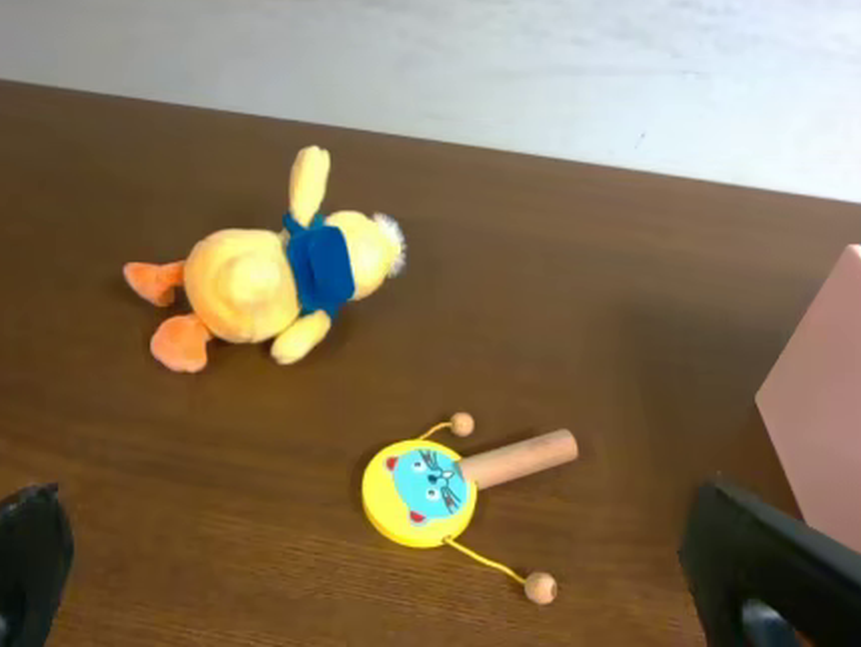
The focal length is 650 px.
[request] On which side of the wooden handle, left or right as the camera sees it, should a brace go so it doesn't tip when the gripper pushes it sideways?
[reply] right
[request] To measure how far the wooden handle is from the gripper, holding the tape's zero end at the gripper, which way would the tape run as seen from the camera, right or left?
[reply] right
